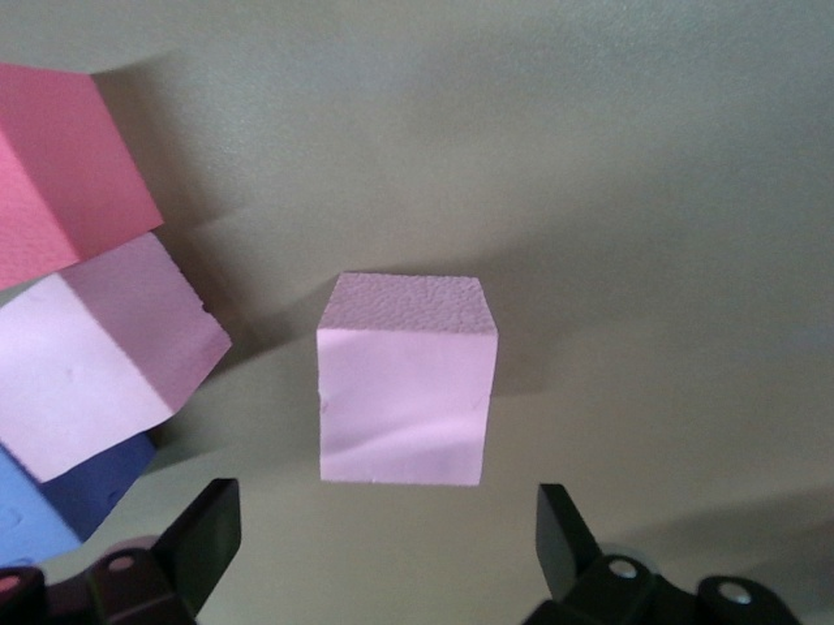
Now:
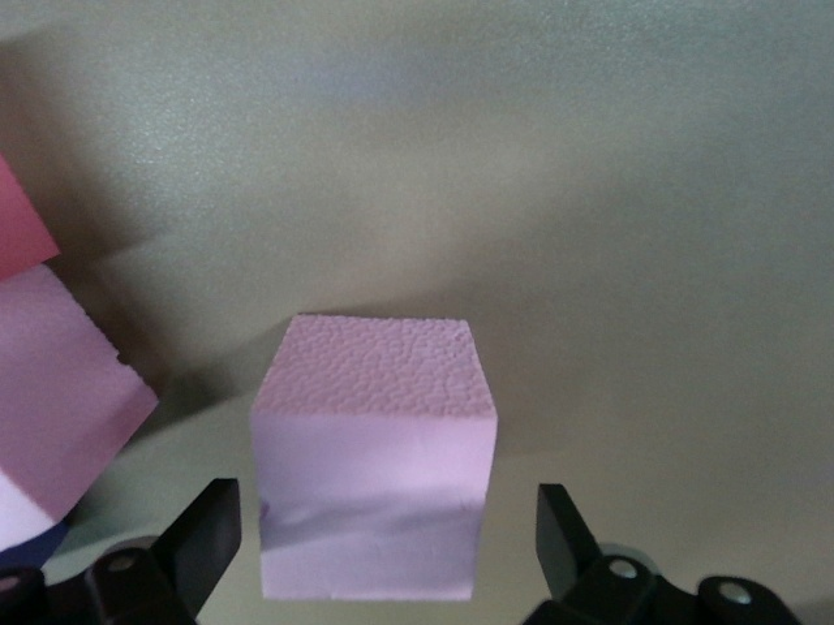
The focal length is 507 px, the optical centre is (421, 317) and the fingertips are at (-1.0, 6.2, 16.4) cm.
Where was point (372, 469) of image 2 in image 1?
[404, 373]
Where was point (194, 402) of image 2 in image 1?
[260, 345]
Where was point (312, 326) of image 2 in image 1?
[356, 279]
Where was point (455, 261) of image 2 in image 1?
[469, 230]
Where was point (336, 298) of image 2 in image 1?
[374, 260]
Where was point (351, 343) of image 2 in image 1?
[387, 290]
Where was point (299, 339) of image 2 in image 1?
[347, 287]
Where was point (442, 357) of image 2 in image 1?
[457, 299]
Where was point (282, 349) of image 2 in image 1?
[334, 293]
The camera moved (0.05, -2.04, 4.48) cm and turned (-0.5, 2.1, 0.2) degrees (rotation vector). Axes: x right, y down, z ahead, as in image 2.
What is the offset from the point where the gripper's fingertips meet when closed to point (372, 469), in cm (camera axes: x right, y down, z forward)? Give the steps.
Same point in image 1: (404, 373)
Lens distortion: small
Corrected for the turn = (404, 373) rotated by (0.5, -2.1, -0.2) degrees = (386, 369)
Shift in y = 369 - 469 = -100 px
Pixels from centre = 369 - 317 = 52 px
Depth = (focal length * move down - pixels from centre * move ahead) / shift = (507 * (-2.04) - 52 * 4.48) / (-100) = (-1034.28 - 232.96) / (-100) = -1267.24 / (-100) = 12.7 cm
Right of the camera = (x - centre x) * depth / focal length = (372 - 421) * 12.7 / 507 = -1.2 cm
Down from the camera = (y - centre y) * depth / focal length = (469 - 317) * 12.7 / 507 = 3.8 cm
From the fingertips = (right, down, depth) - fingertips = (-1.2, 3.8, 12.7) - (-1.0, 6.2, 16.4) = (-0.2, -2.4, -3.7) cm
Would closing now pinch that exact spot? no
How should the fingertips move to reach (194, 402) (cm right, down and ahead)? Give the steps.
Same point in image 1: (260, 345)
Lens distortion: small
Corrected for the turn = (260, 345) rotated by (0.5, -2.1, -0.2) degrees = (239, 341)
Shift in y = 341 - 402 = -61 px
Pixels from centre = 341 - 317 = 24 px
Depth = (focal length * move down - pixels from centre * move ahead) / shift = (507 * (-2.04) - 24 * 4.48) / (-61) = (-1034.28 - 107.52) / (-61) = -1141.8 / (-61) = 18.7 cm
Right of the camera = (x - centre x) * depth / focal length = (194 - 421) * 18.7 / 507 = -8.4 cm
Down from the camera = (y - centre y) * depth / focal length = (402 - 317) * 18.7 / 507 = 3.1 cm
From the fingertips = (right, down, depth) - fingertips = (-8.4, 3.1, 18.7) - (-1.0, 6.2, 16.4) = (-7.4, -3.1, 2.3) cm
Would closing now pinch that exact spot? no
